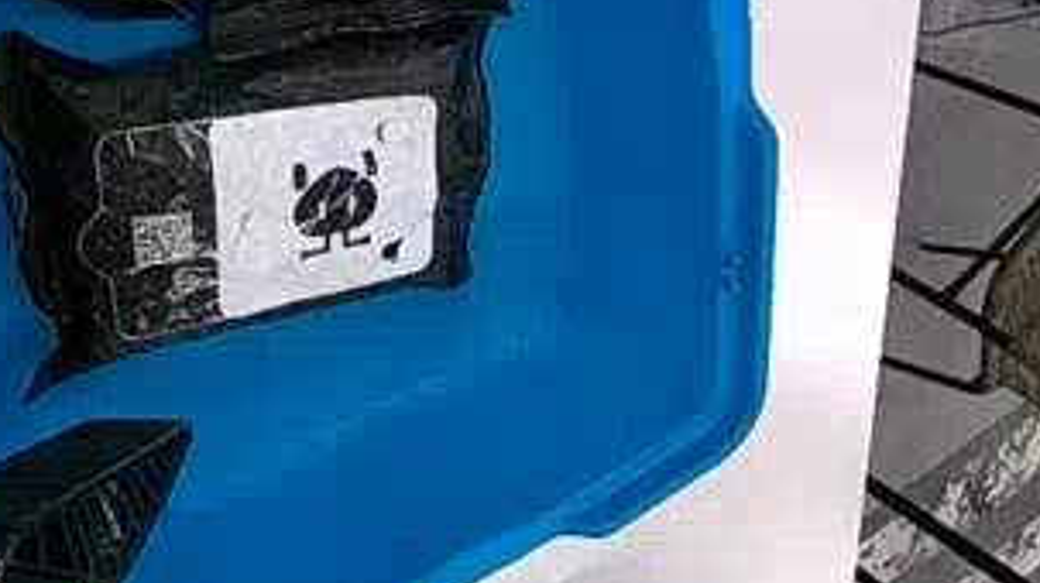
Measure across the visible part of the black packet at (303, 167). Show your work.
True span ≈ 12.7 cm
Edges: (18, 216), (489, 136)
Apparent span = sqrt((489 - 18)^2 + (216 - 136)^2) = 478 px
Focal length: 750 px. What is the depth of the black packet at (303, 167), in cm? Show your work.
Distance from the camera = focal length * true span / apparent span = 750 * 12.7 / 478 = 19.9 cm
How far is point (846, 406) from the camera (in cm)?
44.6
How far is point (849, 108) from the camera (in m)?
0.349
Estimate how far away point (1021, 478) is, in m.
2.865
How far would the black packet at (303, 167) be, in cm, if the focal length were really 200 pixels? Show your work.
Distance from the camera = focal length * true span / apparent span = 200 * 12.7 / 478 = 5.3 cm
